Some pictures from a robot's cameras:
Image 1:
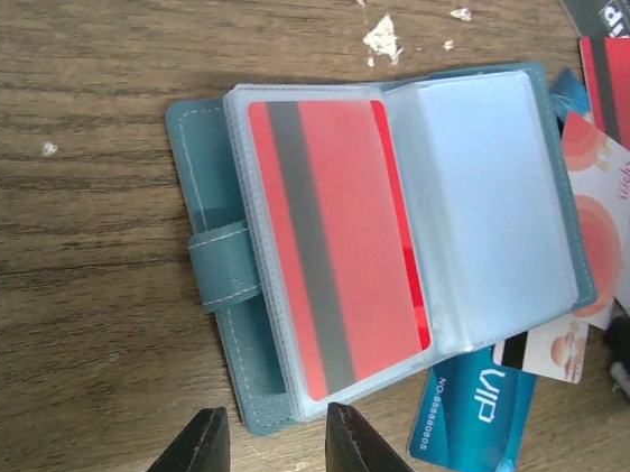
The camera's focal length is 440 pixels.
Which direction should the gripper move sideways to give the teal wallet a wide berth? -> Right
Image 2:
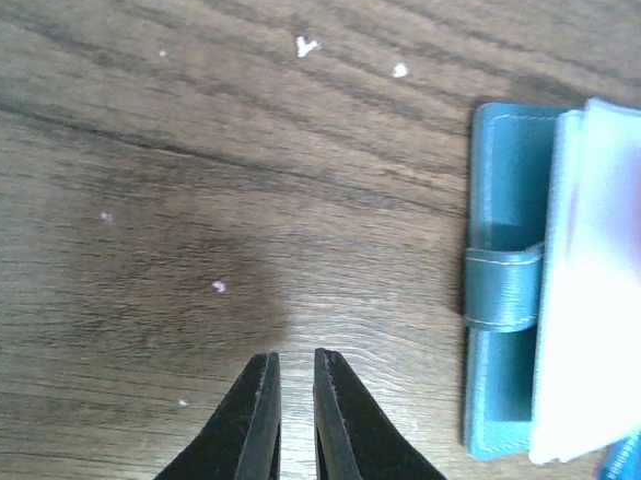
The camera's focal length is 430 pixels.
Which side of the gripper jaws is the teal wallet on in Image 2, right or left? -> Right
